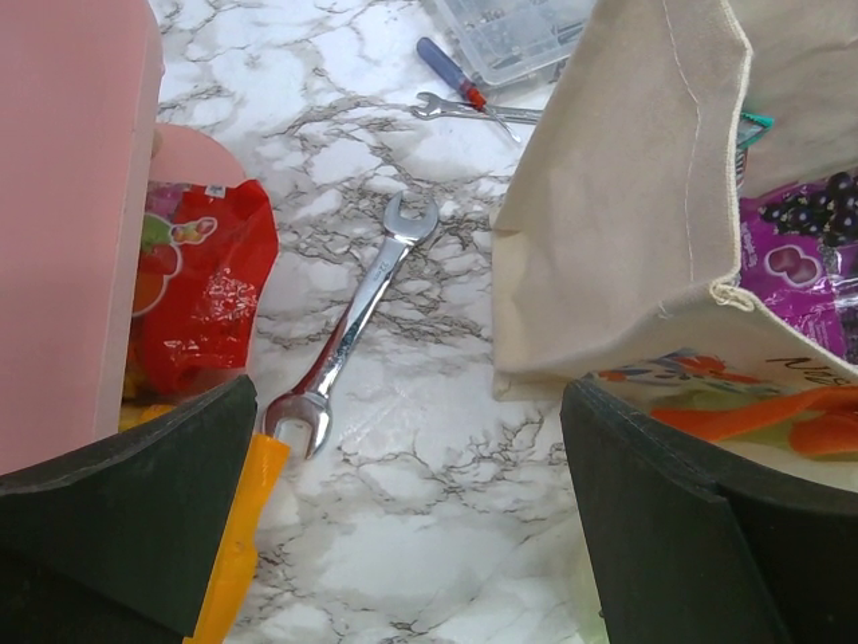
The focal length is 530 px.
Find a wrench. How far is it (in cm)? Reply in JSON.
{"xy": [304, 405], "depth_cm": 37.4}
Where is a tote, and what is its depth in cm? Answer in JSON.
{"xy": [614, 262], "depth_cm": 22.6}
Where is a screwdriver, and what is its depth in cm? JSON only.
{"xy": [431, 52], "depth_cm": 45.9}
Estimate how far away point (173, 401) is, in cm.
32.3
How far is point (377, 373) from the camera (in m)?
0.388
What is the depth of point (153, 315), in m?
0.298
